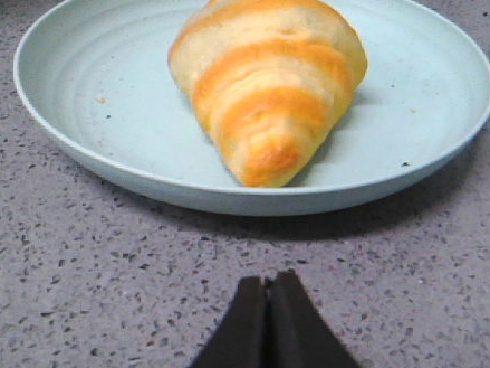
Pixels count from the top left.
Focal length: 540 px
Q: What's the minimum gripper opening that fits around the croissant?
A: 7.4 centimetres
Q: Guess how far the croissant is from the lens.
A: 20.2 centimetres
